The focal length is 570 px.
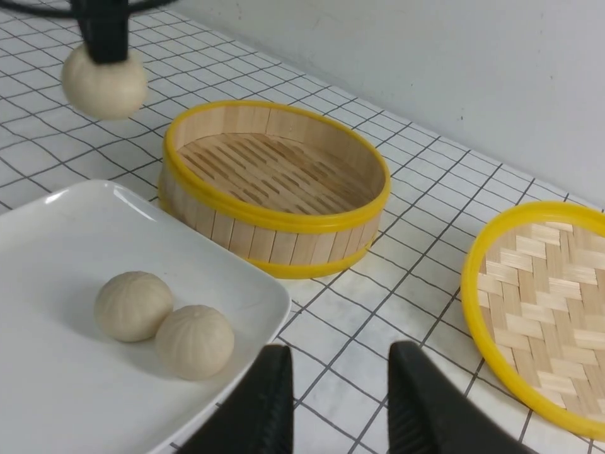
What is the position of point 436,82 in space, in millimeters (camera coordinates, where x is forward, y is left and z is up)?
(815, -191, 206)

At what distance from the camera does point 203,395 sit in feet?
1.252

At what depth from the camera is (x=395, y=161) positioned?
0.739 metres

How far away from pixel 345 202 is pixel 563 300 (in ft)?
0.721

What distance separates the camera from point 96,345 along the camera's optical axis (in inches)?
15.86

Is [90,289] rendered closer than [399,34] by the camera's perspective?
Yes

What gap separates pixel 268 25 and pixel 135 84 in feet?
1.906

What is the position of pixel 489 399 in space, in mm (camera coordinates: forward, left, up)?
(434, -143, -132)

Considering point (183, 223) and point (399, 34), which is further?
point (399, 34)

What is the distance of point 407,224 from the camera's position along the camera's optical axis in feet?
2.030

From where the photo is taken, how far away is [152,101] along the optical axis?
731 millimetres

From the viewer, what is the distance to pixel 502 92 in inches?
30.27

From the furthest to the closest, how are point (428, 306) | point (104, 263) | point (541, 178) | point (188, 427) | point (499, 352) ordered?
point (541, 178) > point (428, 306) > point (104, 263) > point (499, 352) > point (188, 427)

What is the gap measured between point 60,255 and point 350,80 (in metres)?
0.561

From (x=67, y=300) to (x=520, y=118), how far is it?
0.613 meters

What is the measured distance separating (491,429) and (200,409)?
1.017 ft

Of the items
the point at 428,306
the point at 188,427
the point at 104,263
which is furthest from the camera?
the point at 428,306

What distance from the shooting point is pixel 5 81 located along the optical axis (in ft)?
2.304

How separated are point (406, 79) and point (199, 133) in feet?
1.209

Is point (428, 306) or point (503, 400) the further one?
point (428, 306)

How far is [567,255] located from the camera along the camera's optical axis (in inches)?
20.52

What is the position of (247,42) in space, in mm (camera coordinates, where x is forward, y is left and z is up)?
(976, 93, 311)

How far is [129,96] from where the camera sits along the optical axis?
401mm
